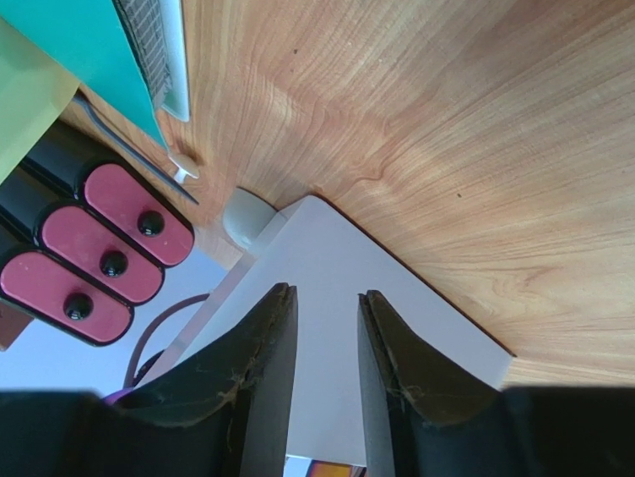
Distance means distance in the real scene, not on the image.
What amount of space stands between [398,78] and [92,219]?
0.508 metres

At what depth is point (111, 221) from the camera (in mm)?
597

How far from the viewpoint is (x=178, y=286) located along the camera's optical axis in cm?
97.8

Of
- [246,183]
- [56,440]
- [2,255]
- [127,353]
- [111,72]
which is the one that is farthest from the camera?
[127,353]

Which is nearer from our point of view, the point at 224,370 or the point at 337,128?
the point at 224,370

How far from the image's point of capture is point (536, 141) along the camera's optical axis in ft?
0.424

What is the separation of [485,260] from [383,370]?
0.449 feet

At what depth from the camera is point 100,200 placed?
1.878 ft

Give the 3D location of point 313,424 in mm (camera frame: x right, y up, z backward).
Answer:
(-2, -86, -254)

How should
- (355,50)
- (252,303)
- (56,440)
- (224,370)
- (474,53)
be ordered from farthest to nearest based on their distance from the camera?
(252,303)
(355,50)
(474,53)
(224,370)
(56,440)

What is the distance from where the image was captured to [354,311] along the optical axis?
26.5cm

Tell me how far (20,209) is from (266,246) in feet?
1.337

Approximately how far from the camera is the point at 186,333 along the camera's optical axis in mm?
295

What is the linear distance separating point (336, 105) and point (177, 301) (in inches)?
33.58

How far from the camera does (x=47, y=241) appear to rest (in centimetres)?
55.1

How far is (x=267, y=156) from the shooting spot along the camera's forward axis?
0.887ft

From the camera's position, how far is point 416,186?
0.192 m

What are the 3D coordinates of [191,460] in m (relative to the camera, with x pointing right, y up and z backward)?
(-0.011, -0.020, -0.050)

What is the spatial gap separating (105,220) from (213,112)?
14.76 inches

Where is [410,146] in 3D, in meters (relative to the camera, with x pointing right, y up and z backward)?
(0.029, 0.029, -0.170)

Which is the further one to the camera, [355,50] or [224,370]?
[355,50]

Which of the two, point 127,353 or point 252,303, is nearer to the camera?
point 252,303

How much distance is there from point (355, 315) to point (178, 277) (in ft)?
2.506
